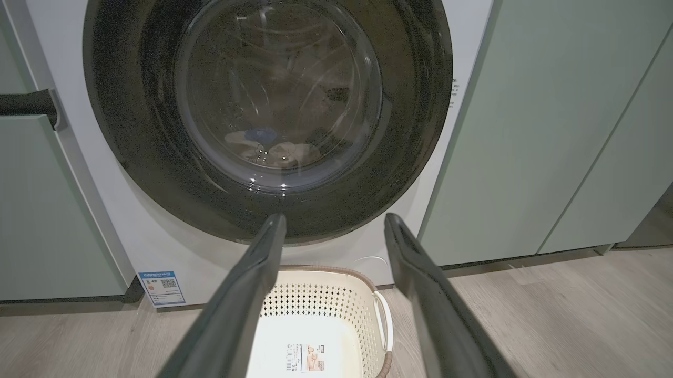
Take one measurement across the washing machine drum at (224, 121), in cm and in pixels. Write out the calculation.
Real size ≈ 45.6 cm
Edges: (98, 121), (444, 121)
Size in the image = 444 − 98 = 346 px
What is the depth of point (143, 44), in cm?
29.9
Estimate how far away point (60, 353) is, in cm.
51.2
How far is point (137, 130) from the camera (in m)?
0.34
